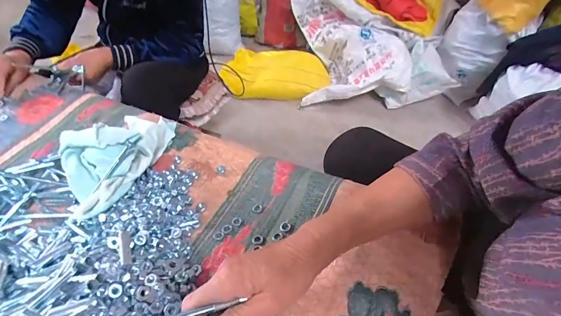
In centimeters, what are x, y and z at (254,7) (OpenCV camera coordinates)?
(-15.3, -88.0, 185.6)

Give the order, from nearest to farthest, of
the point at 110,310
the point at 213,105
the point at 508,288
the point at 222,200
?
the point at 508,288 → the point at 110,310 → the point at 222,200 → the point at 213,105

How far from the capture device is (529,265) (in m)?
0.249

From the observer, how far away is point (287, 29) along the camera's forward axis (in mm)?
1860

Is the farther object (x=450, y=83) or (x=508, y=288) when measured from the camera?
(x=450, y=83)

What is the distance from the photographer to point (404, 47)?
1.545m

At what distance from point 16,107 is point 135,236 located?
1.753 feet

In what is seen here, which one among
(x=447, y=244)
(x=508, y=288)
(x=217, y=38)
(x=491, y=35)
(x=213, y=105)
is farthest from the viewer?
(x=217, y=38)

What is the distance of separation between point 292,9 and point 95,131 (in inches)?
56.50

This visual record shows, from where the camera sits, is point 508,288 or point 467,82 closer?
point 508,288

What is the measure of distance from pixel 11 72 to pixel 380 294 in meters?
0.858

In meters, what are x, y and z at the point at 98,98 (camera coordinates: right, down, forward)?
(-0.374, -0.122, 0.649)

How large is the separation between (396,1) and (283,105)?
2.677ft

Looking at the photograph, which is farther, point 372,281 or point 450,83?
point 450,83

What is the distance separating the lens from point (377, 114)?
1439mm

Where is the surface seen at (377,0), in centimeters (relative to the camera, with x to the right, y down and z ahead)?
(48.1, -77.6, 156.2)

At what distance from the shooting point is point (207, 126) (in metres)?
1.332

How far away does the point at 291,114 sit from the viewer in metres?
1.479

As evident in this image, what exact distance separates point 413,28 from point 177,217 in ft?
5.475

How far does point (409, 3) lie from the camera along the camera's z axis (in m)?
1.689

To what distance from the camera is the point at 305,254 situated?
0.936 feet

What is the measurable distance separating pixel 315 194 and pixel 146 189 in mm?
240

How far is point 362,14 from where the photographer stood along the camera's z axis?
1.550 meters
